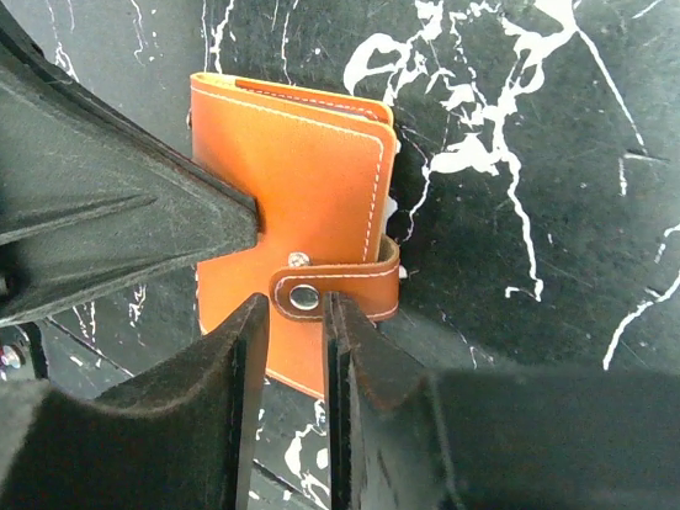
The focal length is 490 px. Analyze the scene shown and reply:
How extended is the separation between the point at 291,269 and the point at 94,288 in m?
0.058

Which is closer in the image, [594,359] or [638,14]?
[638,14]

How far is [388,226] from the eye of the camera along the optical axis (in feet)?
0.523

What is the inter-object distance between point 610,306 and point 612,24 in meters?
0.073

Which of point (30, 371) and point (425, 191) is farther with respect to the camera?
point (30, 371)

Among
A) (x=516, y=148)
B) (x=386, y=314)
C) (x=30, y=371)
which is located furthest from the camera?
(x=30, y=371)

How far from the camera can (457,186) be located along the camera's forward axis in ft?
0.470

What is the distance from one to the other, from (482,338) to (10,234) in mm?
139

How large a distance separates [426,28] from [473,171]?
0.134 ft

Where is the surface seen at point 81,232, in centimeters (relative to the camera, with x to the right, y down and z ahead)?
(-7.3, -0.6, 13.3)

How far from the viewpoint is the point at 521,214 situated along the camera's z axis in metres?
0.138

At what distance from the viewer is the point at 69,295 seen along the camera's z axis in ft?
0.430

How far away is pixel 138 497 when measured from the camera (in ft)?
0.159

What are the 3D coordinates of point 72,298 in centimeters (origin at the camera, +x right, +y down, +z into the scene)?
(-7.4, 1.2, 13.1)

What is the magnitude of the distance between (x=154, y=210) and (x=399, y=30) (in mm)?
86

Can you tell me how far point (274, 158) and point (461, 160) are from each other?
0.181ft

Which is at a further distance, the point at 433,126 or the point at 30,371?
the point at 30,371

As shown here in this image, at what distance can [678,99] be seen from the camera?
0.111 m

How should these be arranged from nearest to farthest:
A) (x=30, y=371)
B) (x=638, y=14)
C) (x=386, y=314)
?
(x=638, y=14) → (x=386, y=314) → (x=30, y=371)

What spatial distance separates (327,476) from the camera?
9.02 inches

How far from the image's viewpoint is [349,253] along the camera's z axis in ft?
0.481

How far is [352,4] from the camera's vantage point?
13.6 cm

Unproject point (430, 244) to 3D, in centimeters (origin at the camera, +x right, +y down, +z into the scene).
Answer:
(2.8, -0.3, 15.5)
